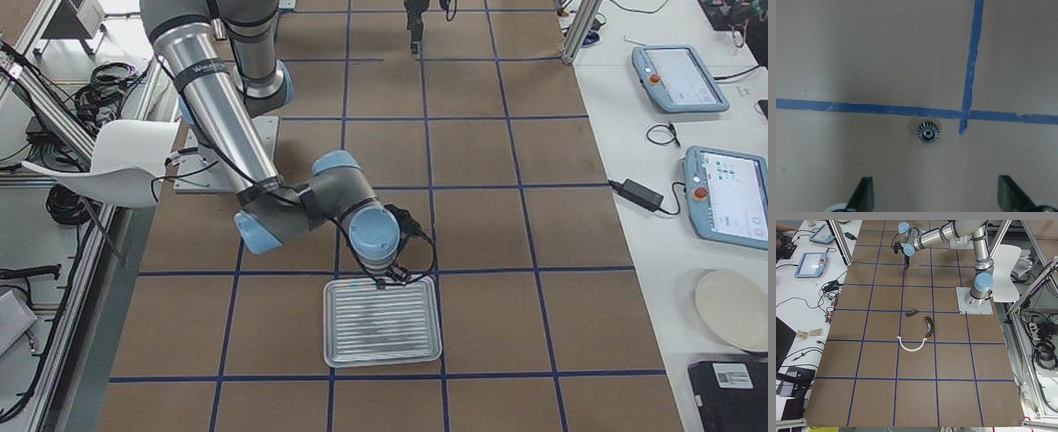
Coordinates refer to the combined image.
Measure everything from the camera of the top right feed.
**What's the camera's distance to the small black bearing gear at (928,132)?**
Approximately 21.6 centimetres.

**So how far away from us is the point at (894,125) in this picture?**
Approximately 21.6 centimetres.

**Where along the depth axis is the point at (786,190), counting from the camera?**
Approximately 22.8 centimetres.

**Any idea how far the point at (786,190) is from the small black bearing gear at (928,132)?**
Approximately 17.2 centimetres.

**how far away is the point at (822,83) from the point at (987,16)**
Approximately 17.5 centimetres.

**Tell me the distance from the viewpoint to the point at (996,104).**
Approximately 21.6 centimetres.

